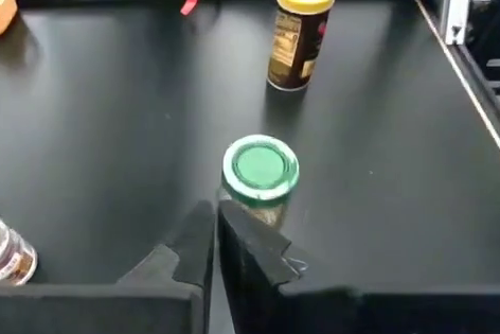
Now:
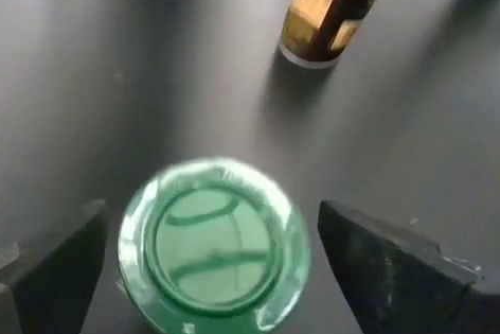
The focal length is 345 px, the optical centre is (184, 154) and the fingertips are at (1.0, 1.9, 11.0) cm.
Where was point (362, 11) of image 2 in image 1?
[315, 53]
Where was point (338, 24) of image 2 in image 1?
[302, 64]
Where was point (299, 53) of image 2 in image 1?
[281, 84]
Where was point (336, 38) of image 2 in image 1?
[303, 71]
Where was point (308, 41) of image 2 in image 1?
[286, 76]
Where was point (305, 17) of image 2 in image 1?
[282, 61]
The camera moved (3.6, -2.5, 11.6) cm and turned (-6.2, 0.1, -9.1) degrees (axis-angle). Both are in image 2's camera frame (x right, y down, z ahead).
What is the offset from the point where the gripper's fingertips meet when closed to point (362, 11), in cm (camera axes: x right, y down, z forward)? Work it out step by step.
Same point in image 1: (315, 53)
Lens distortion: small
Without the rotation = (315, 53) rotated by (6.2, -0.1, 9.1) degrees = (337, 34)
Disparity in x = 337 − 362 = -25 px
Pixels from centre = 337 − 184 = 153 px
Depth = (focal length × move right − pixels from centre × move ahead) / disparity = (345 × 3.6 − 153 × 11.6) / (-25) = (1242 − 1774.8) / (-25) = -532.8 / (-25) = 21.3 cm
Right of the camera ≈ 11.2 cm
Down from the camera ≈ -8.9 cm
Offset = (right, down, depth) − fingertips = (11.2, -8.9, 21.3) − (1.0, 1.9, 11.0) = (10.2, -10.8, 10.3) cm
If I closed now, would that point be between the fingertips? no
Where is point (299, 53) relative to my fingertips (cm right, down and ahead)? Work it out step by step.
Same point in image 1: (281, 84)
Lens distortion: small
Without the rotation = (281, 84) rotated by (6.2, -0.1, 9.1) degrees = (296, 61)
Disparity in y = 61 − 53 = 8 px, too small to triangulate
Estimated depth ≈ 24.7 cm
Right of the camera = (x − centre x) × depth / focal length = (299 − 184) × 24.7 / 345 = 8.2 cm
Down from the camera = (y − centre y) × depth / focal length = (53 − 154) × 24.7 / 345 = -7.2 cm
Offset = (right, down, depth) − fingertips = (8.2, -7.2, 24.7) − (1.0, 1.9, 11.0) = (7.2, -9.1, 13.7) cm
If I closed now, would that point be between the fingertips? no
